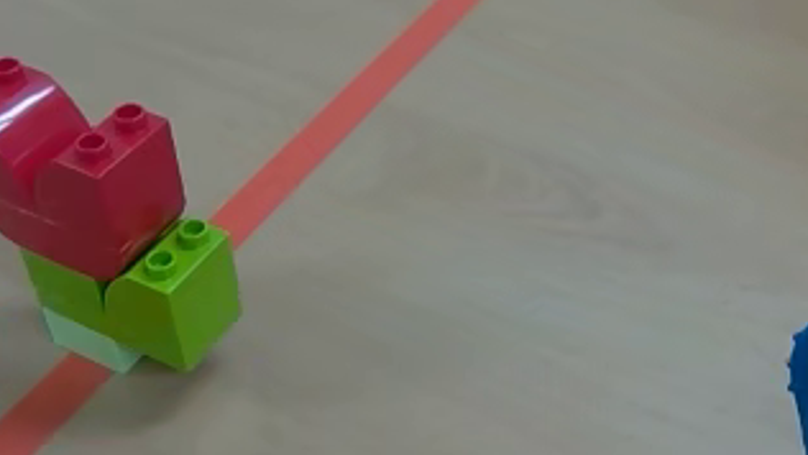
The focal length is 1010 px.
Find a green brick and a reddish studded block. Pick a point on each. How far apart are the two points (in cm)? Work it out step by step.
Green brick: at (175, 302), depth ≈ 31.3 cm
Reddish studded block: at (80, 192), depth ≈ 28.6 cm
Gap across the image ≈ 3.7 cm
Depth gap = 31.3 − 28.6 = 2.7 cm
Straight-line distance = √(gap across the image² + depth gap²) = √(3.7² + 2.7²) = 4.6 cm
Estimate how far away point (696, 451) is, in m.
0.337
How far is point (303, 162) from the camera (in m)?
0.433
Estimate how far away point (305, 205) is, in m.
0.413
